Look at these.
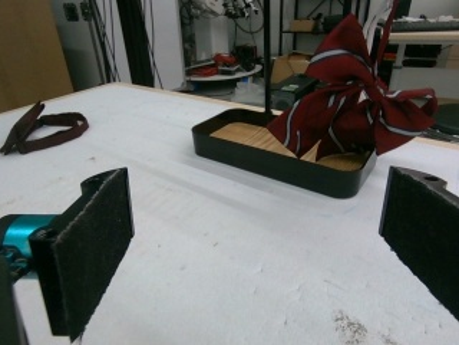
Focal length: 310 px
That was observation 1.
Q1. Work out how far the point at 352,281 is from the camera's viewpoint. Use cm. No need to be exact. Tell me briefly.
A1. About 21 cm from the camera.

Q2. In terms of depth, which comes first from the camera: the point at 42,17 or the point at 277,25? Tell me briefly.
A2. The point at 42,17 is closest.

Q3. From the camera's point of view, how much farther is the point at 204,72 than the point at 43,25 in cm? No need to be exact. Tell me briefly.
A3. Estimated 114 cm.

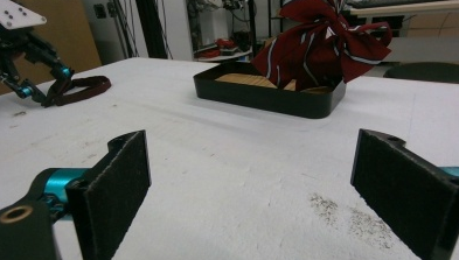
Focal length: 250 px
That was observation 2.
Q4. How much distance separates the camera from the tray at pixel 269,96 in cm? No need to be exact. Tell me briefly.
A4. Depth: 30 cm.

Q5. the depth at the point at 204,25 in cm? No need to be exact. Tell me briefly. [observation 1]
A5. 278 cm, roughly.

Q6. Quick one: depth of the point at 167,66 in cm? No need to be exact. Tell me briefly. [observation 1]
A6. I'd estimate 248 cm.

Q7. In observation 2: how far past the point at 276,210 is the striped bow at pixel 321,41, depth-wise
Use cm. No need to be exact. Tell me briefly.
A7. 11 cm behind.

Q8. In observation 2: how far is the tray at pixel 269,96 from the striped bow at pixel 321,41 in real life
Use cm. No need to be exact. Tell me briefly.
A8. Close to 8 cm.

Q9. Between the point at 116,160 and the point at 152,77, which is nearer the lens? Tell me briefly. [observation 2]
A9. It's the point at 116,160.

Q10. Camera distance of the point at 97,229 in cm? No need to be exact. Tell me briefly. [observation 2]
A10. I'd say 6 cm.

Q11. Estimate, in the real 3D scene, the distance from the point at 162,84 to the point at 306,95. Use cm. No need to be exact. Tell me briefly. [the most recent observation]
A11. Looks like 28 cm.

